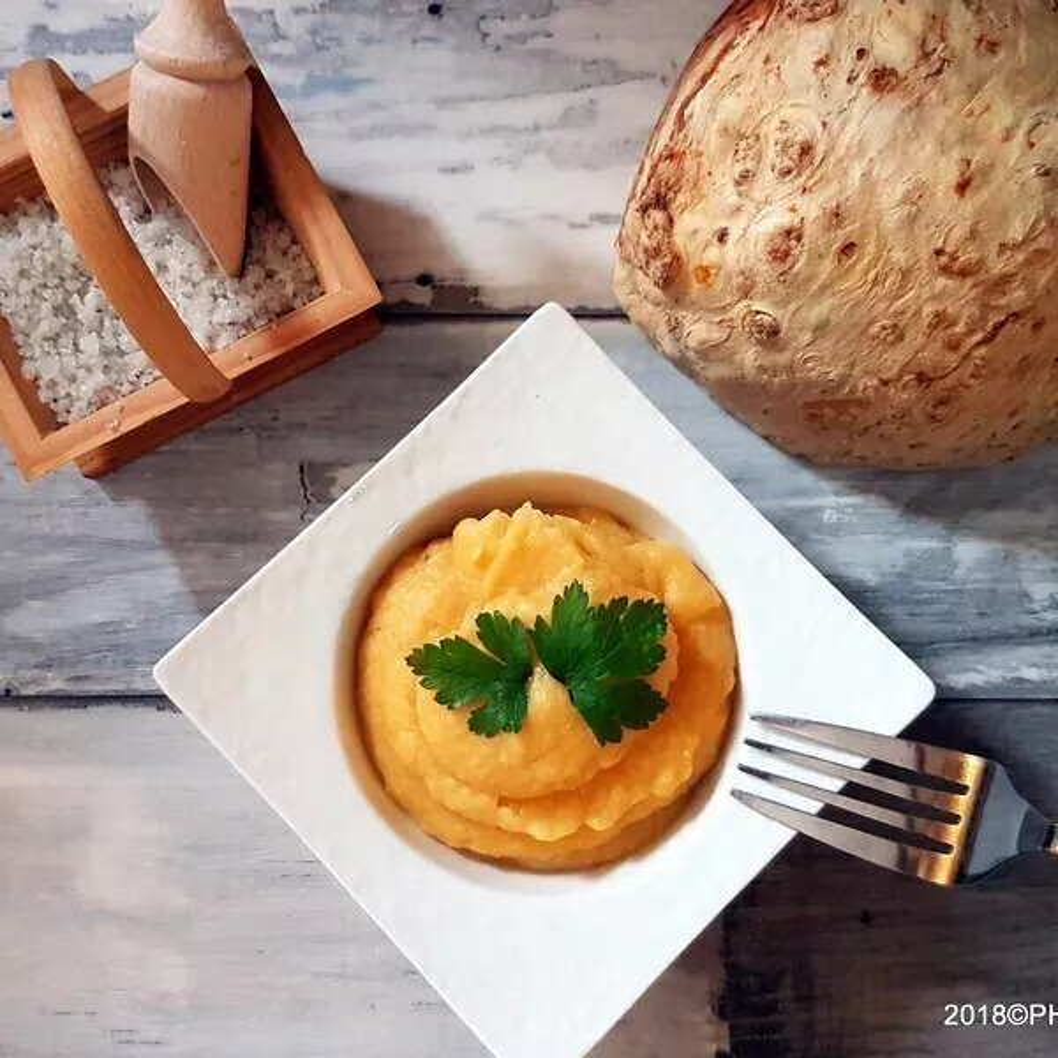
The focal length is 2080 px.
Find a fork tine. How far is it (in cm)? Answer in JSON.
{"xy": [880, 748], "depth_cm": 43.1}
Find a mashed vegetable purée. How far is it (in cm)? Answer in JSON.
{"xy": [554, 741], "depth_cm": 41.5}
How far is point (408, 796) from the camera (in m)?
0.440
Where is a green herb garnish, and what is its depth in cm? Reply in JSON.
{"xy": [568, 656], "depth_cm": 41.2}
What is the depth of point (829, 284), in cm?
41.4
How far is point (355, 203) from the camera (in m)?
0.497
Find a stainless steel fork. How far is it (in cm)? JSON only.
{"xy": [905, 804], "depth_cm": 45.3}
